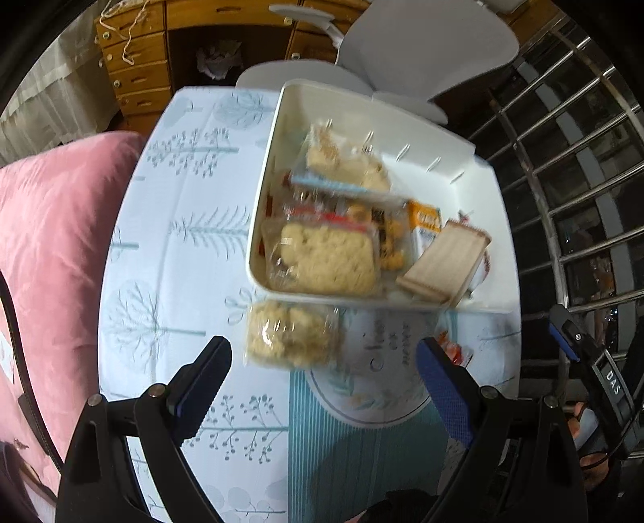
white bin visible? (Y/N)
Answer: Y
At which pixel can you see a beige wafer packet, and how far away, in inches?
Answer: (442, 262), 8.8 in
